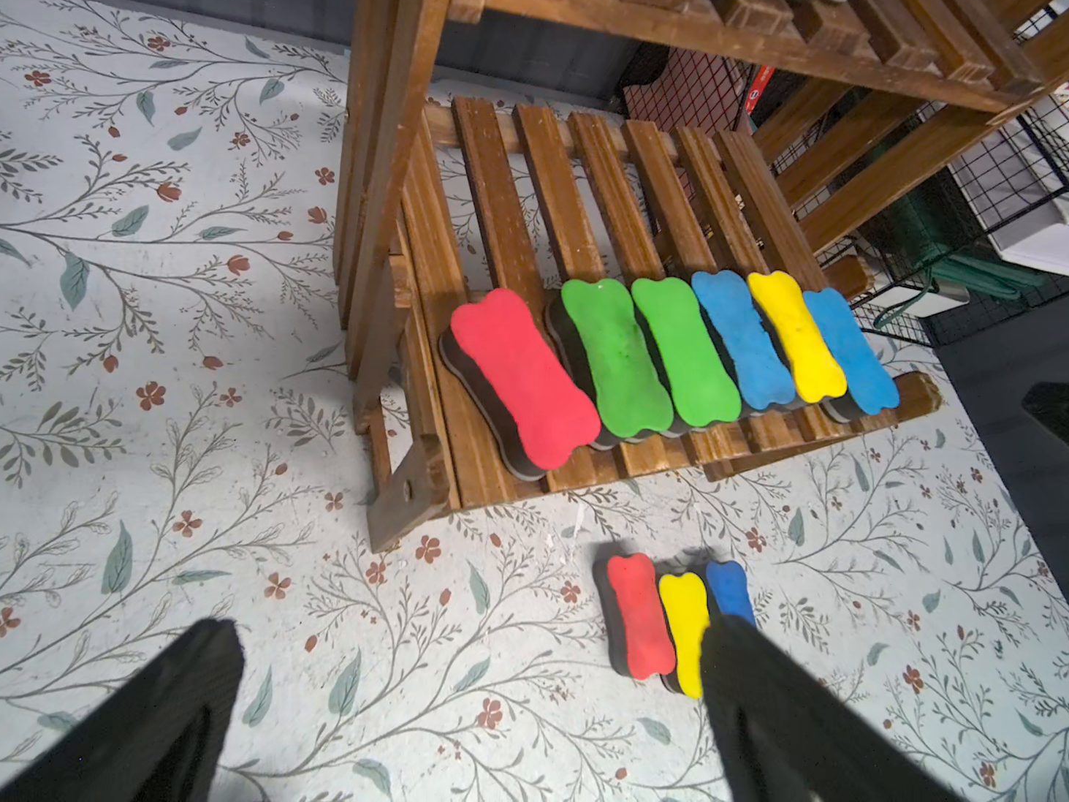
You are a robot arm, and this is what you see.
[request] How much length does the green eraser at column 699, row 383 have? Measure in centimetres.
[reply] 6.6 centimeters
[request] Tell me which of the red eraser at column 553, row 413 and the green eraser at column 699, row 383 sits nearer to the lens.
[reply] the red eraser
